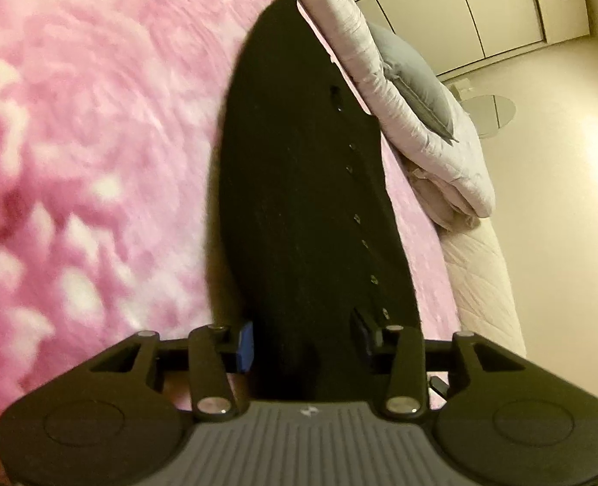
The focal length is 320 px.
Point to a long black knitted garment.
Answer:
(302, 202)

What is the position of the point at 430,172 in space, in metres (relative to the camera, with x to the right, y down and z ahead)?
(0.464, -0.249, 1.057)

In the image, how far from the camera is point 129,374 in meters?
0.067

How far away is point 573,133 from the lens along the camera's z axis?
4.508 feet

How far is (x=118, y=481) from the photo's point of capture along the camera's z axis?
36 millimetres

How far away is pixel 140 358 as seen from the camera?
0.077 meters

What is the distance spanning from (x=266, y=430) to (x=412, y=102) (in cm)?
104.1

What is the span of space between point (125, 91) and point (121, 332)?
4.38 inches

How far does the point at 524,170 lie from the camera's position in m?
1.508

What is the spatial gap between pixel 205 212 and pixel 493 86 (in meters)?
2.534

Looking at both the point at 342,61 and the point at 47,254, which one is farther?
the point at 342,61

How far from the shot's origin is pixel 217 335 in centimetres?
10.2

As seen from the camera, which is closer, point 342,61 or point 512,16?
point 342,61

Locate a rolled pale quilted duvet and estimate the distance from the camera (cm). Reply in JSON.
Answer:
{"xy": [402, 106], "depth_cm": 86.9}

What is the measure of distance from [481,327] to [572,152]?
127.0 cm

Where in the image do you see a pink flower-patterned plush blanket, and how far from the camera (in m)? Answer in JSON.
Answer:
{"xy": [91, 141], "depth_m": 0.106}

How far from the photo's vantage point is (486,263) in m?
1.253

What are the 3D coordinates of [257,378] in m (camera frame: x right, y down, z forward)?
(-0.020, 0.062, 0.140)

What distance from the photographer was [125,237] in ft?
0.368

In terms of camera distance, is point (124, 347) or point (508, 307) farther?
point (508, 307)
